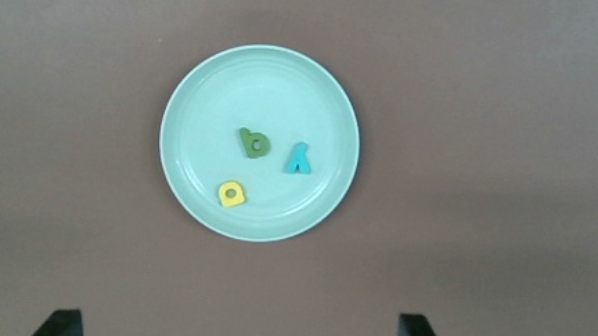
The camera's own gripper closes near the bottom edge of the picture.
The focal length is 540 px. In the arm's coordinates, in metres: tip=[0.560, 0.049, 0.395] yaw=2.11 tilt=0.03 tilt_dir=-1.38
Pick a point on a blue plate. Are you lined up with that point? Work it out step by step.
Blue plate: at (269, 90)
Spot straight below the gripper: (276, 148)
Gap right in the picture ≈ -0.007 m
Gap up in the picture ≈ 0.060 m
Picture right, in the arm's axes = (cos(yaw), sin(yaw)) = (cos(2.11), sin(2.11)) = (-0.513, 0.858)
Picture up, in the arm's axes = (-sin(yaw), cos(yaw)) = (-0.858, -0.513)
Move = gap right × picture right + gap up × picture up = -0.007 × (-0.513, 0.858) + 0.060 × (-0.858, -0.513) = (-0.048, -0.037) m
New position = tip + move = (0.560, 0.049) + (-0.048, -0.037) = (0.512, 0.012) m
Distance to move = √((-0.048)² + (-0.037)²) = 0.061 m
Lined up (within 0.02 m)? 0.061 ≥ 0.02, so no
